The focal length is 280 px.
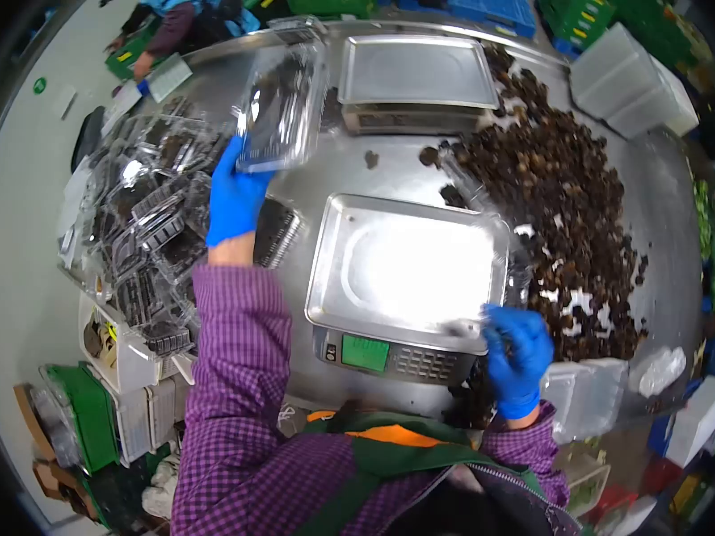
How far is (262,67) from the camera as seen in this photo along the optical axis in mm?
314

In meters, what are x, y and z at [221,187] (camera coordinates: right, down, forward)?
(-0.172, -0.101, 0.304)

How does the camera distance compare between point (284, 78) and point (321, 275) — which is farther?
point (321, 275)

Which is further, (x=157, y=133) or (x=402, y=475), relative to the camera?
(x=157, y=133)

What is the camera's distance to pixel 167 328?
1.937 ft

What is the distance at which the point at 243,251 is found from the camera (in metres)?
0.33

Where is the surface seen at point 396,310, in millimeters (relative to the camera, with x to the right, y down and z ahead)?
(65, 71, 453)

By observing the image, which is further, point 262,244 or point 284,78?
point 262,244

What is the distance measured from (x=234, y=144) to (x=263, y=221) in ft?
0.91

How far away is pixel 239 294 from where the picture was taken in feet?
1.01

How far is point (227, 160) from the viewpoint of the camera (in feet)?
0.99

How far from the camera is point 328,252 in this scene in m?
0.48

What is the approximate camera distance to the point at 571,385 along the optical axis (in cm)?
40.2

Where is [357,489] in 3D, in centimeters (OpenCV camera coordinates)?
(-0.2, 19.2, 17.9)

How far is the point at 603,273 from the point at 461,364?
0.43 m

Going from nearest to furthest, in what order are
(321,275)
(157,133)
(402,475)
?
(402,475) → (321,275) → (157,133)

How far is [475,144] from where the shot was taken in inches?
20.82

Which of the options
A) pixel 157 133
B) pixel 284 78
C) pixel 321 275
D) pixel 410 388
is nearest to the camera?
pixel 284 78

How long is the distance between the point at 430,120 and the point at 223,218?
1.541 ft

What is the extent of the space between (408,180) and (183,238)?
561mm

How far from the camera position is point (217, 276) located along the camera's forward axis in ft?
0.97

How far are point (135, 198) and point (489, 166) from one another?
91.7cm

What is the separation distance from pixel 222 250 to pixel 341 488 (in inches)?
11.60
